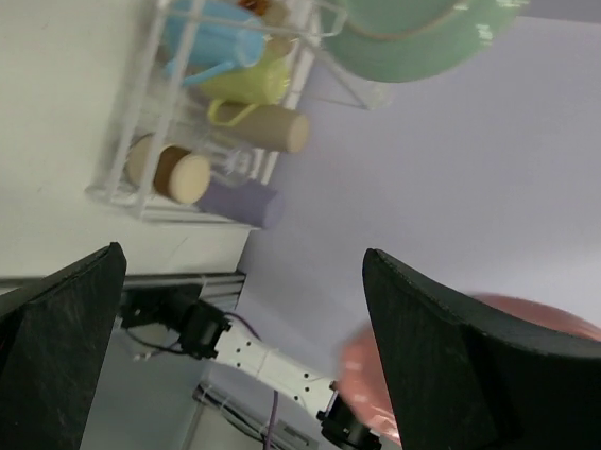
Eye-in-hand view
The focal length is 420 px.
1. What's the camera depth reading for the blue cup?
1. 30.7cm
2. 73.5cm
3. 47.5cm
3. 47.5cm
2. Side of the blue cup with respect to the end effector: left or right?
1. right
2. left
2. left
